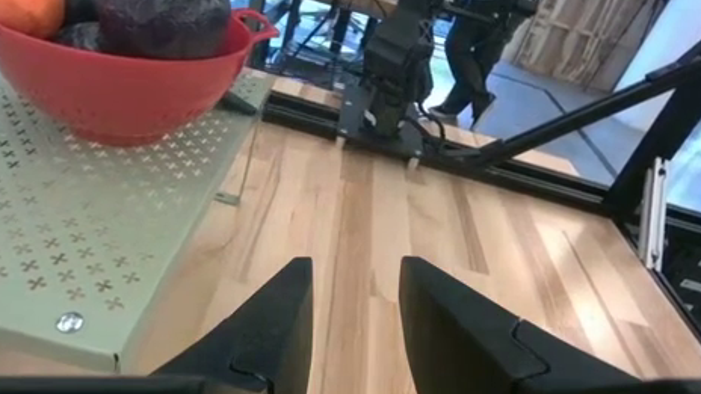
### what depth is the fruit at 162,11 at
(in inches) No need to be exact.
9

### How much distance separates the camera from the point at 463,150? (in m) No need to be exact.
0.72

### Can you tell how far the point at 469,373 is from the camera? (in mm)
71

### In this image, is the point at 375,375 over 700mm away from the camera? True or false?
False.

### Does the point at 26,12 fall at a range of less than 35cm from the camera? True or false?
True.

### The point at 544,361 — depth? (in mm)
63

